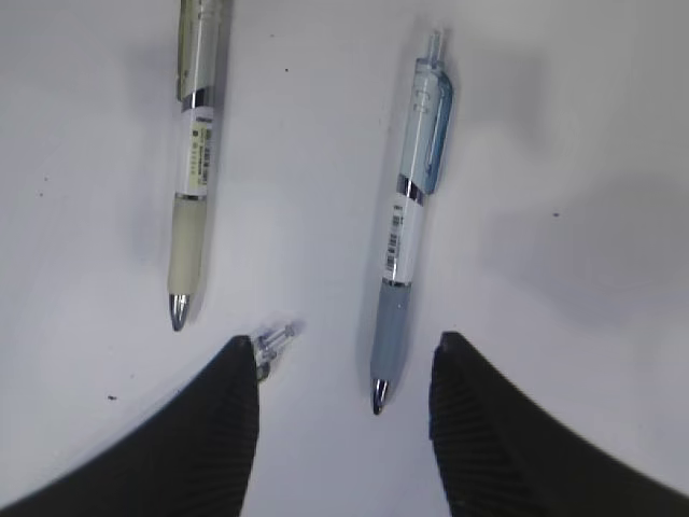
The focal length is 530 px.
Q: What's nearer the camera in this picture, the spot at pixel (225, 450) or the spot at pixel (106, 45)?
A: The spot at pixel (225, 450).
Q: Find the depth of the spot at pixel (413, 25). [centimetres]
A: ~19.9 centimetres.
Q: Depth to the blue pen at (407, 221), please. [centimetres]
A: ~19.9 centimetres.
Q: How far is the blue pen at (407, 221) from the spot at pixel (402, 156), in centimetres?
A: ~2.4 centimetres.
